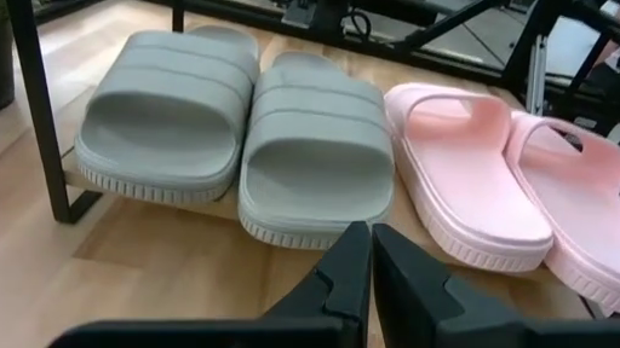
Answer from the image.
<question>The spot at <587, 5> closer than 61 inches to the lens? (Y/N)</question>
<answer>Y</answer>
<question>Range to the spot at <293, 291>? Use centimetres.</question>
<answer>6.8</answer>
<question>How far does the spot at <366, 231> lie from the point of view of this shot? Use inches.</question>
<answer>3.8</answer>
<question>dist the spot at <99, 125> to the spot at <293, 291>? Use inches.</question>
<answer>8.6</answer>
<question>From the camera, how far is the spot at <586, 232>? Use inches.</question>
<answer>9.8</answer>
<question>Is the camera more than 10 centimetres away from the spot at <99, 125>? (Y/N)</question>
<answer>Y</answer>
